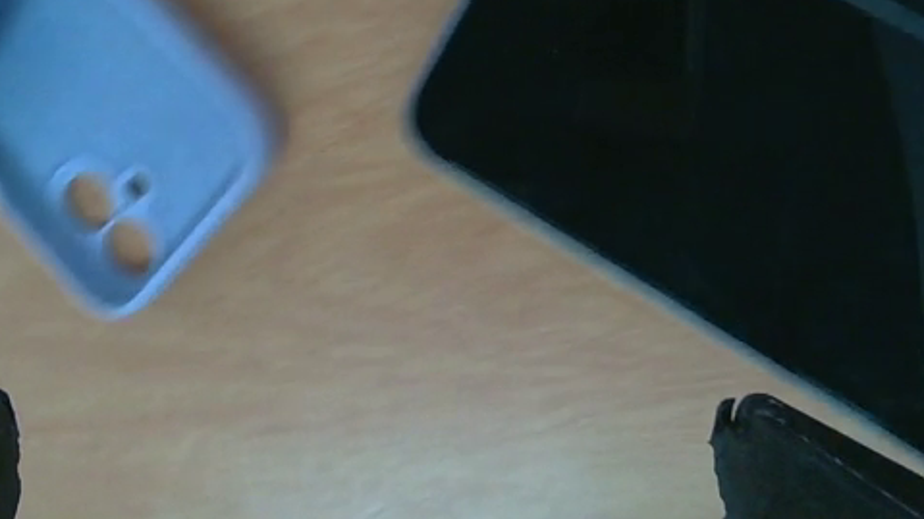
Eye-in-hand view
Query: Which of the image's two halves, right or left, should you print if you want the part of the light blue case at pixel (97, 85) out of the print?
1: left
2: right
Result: 2
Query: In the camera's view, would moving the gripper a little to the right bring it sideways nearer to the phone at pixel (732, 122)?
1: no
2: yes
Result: 2
